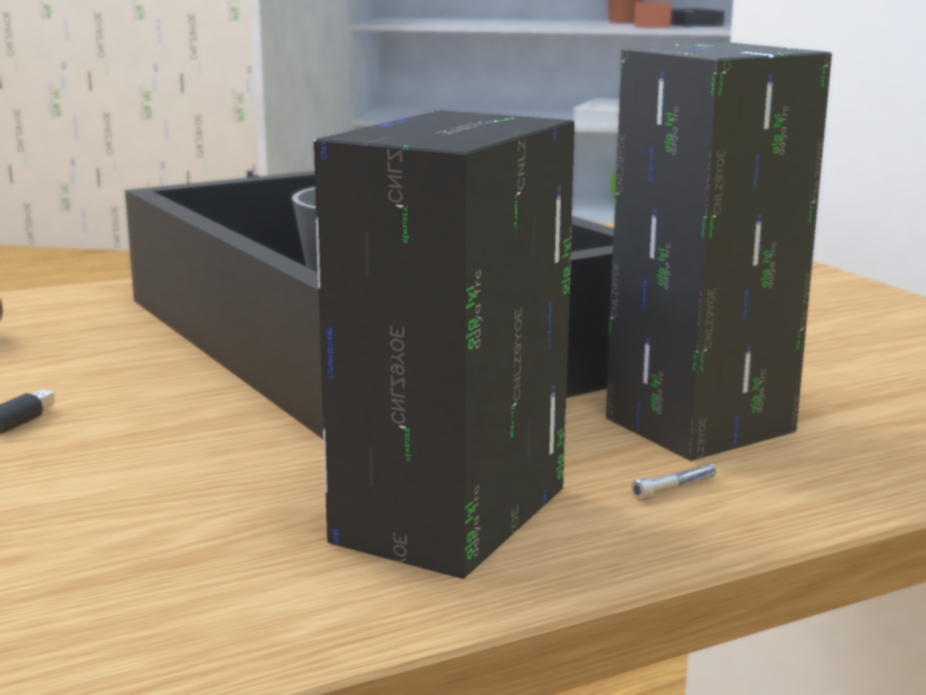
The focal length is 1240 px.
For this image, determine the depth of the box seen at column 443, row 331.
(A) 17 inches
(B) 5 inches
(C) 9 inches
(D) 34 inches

(A) 17 inches

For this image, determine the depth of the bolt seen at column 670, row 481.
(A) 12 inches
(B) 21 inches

(B) 21 inches

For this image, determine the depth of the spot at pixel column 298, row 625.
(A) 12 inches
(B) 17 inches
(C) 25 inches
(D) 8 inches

(B) 17 inches

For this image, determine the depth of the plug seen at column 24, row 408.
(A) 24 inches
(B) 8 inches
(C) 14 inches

(A) 24 inches

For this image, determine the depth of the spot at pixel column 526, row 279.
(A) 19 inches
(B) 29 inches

(A) 19 inches

